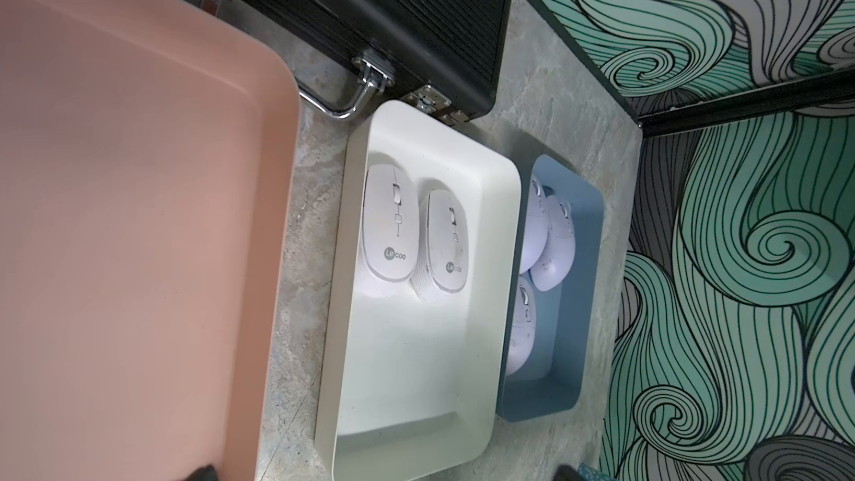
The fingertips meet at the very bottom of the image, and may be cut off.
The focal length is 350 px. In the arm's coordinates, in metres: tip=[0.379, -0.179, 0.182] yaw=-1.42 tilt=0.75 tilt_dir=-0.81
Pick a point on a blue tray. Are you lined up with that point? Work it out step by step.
Blue tray: at (541, 389)
Going straight down, the gripper lands at: (226, 348)
Gap right in the picture ≈ 0.386 m
Gap up in the picture ≈ -0.110 m
Picture right, in the arm's axes = (cos(yaw), sin(yaw)) = (cos(-1.42), sin(-1.42)) = (0.150, -0.989)
Picture up, in the arm's axes = (-sin(yaw), cos(yaw)) = (0.989, 0.150)
Move = gap right × picture right + gap up × picture up = 0.386 × (0.150, -0.989) + (-0.110) × (0.989, 0.150) = (-0.051, -0.398) m
New position = tip + move = (0.379, -0.179) + (-0.051, -0.398) = (0.328, -0.577) m
Length of the move = √((-0.051)² + (-0.398)²) = 0.401 m
Lined up (within 0.02 m)? 0.401 ≥ 0.02, so no
